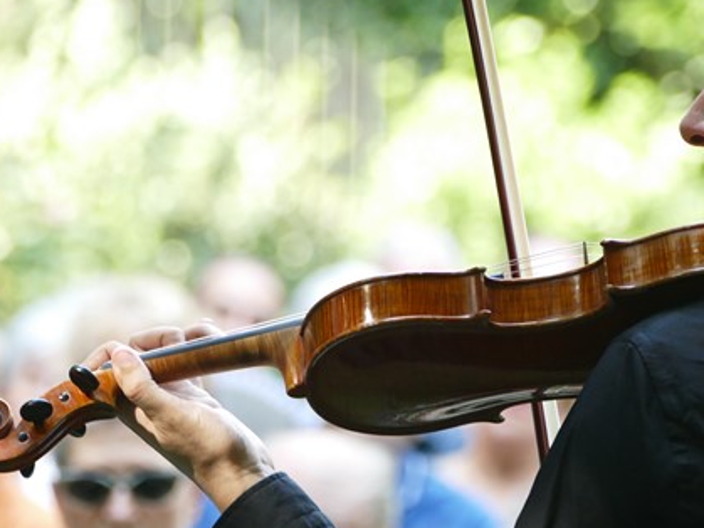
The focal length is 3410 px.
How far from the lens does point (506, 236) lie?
4.93 m

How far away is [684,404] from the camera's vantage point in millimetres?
3042

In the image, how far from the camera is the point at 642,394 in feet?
10.0

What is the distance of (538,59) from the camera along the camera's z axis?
18.2m

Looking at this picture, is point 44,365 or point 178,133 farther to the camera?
point 178,133

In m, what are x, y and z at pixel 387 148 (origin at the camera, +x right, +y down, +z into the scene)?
(0.20, -0.66, 19.53)

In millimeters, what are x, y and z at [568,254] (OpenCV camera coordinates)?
(283, -12, 4461)

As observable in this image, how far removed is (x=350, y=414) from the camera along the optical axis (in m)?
4.11

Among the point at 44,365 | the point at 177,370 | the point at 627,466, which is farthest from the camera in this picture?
the point at 44,365

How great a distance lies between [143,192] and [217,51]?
150cm

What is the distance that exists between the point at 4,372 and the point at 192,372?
584 centimetres

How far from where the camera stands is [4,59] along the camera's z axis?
1741cm

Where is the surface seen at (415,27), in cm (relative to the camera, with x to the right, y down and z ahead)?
(36, -135, 1944)

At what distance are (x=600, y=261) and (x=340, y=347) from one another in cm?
35

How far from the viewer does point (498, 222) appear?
1787 cm

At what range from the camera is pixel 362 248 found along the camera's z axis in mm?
19345

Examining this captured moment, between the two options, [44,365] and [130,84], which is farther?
[130,84]

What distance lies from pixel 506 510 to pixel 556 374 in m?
4.98

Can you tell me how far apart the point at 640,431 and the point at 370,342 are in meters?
0.79

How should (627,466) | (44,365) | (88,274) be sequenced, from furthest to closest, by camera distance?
(88,274), (44,365), (627,466)

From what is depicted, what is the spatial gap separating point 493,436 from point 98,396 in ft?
16.2

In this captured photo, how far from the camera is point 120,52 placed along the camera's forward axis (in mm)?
18481

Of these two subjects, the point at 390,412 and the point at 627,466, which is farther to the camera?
the point at 390,412
